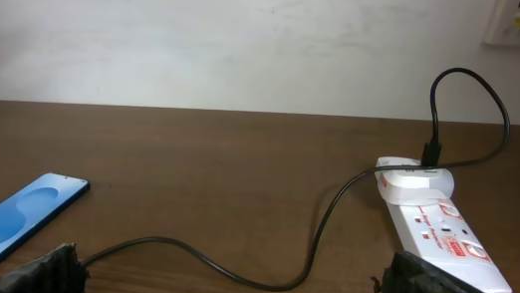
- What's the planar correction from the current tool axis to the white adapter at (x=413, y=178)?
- Right by 18.4 cm / down by 9.9 cm
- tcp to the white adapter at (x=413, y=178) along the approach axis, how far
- 22.0 cm
